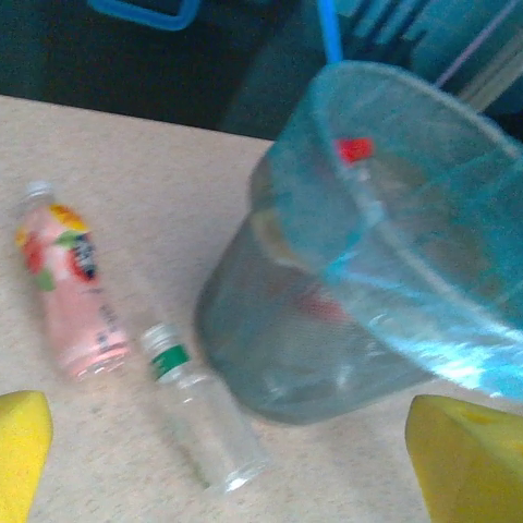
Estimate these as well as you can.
What is the maximum extent of the smaller green-capped bottle at <201, 409>? -> 0.163 m
Can you tell whether the smaller green-capped bottle at <201, 409> is broader than 0.03 m? -> yes
Camera distance of the pink-labelled bottle at <74, 295>? -> 0.380 m
